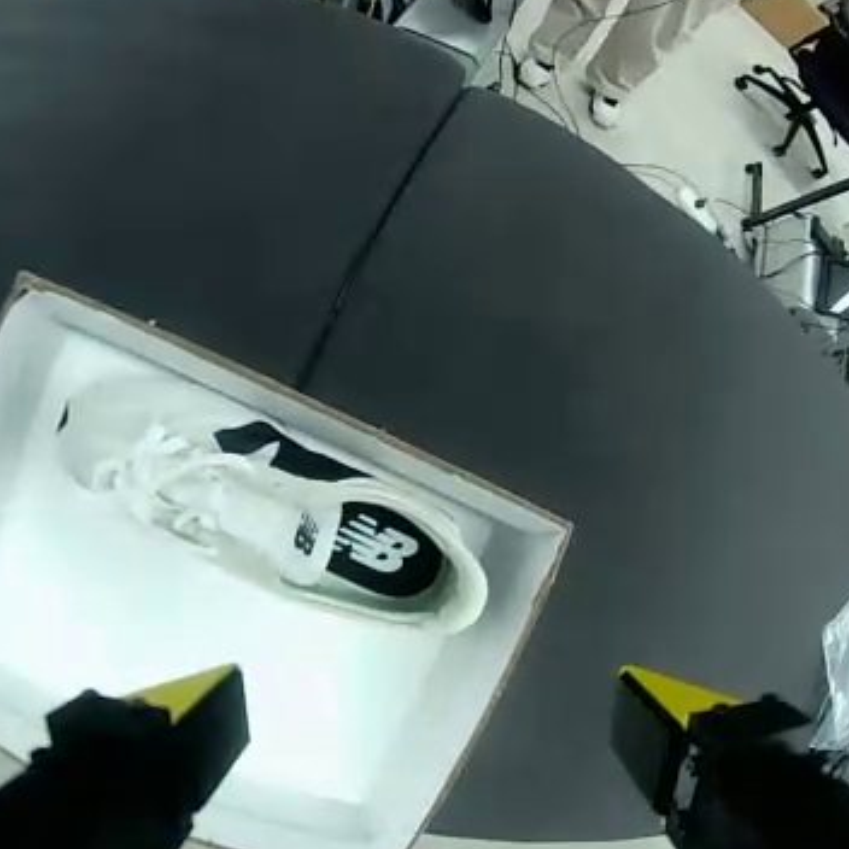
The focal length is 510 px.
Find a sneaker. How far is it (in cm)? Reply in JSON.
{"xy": [604, 109], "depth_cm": 118.9}
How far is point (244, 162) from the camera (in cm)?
32.5
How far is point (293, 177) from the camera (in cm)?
33.8
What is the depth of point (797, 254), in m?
1.16
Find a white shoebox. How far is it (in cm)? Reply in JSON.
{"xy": [59, 599], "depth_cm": 31.0}
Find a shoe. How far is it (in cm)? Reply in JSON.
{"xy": [295, 519], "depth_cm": 27.6}
